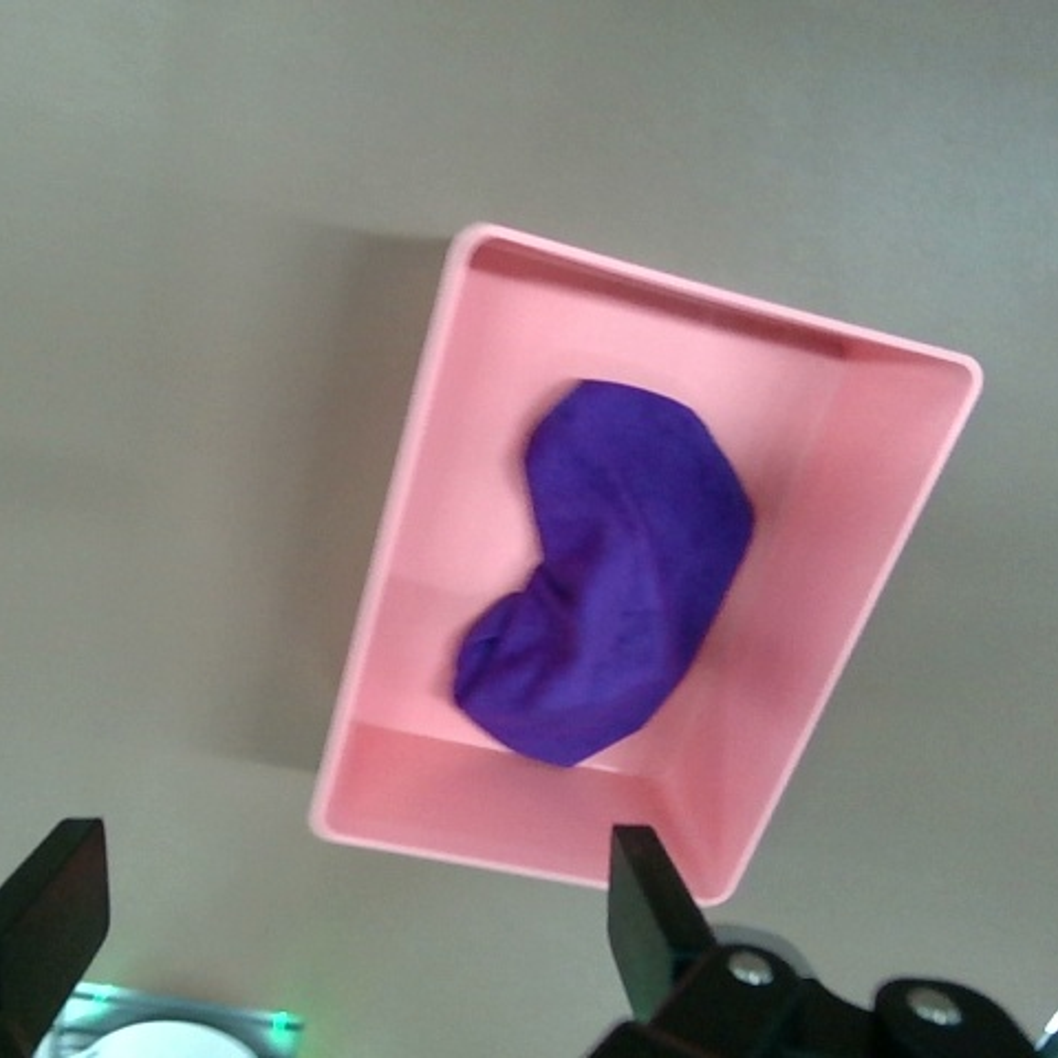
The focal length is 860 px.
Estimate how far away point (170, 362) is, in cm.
45.7
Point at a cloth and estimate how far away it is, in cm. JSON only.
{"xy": [574, 660], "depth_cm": 49.5}
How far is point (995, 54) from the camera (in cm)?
41.3
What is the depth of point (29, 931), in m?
0.120
